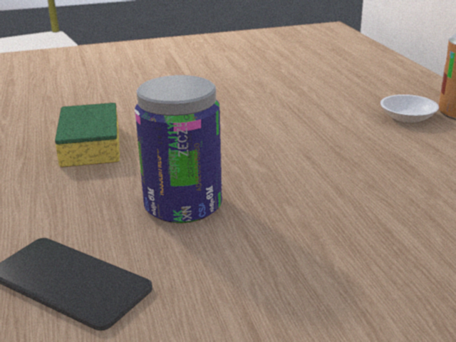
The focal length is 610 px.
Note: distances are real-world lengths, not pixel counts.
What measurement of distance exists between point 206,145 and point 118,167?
0.19 metres

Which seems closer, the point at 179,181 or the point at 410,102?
the point at 179,181

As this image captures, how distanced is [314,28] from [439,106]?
1.638ft

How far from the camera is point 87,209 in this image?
0.66 m

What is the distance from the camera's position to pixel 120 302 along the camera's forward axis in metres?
0.51

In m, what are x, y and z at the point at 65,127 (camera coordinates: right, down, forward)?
(-0.203, -0.055, 0.763)

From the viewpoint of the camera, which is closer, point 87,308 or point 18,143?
point 87,308

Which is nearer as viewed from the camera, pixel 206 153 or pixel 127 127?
pixel 206 153

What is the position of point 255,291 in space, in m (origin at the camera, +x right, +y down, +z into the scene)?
(0.024, 0.105, 0.529)

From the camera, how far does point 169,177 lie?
598 millimetres

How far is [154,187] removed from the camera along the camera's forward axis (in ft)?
2.01

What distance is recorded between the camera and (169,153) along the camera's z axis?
0.59 m

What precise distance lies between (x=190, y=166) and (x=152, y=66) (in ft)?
1.78

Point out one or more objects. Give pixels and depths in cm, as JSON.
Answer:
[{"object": "phone", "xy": [73, 283], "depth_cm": 53.1}, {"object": "bowl", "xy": [409, 107], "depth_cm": 88.5}]

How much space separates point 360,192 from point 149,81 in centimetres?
26.3

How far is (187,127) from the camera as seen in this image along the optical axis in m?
0.57

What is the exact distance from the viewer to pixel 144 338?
480 millimetres

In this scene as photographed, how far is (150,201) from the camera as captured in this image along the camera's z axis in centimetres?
62.5
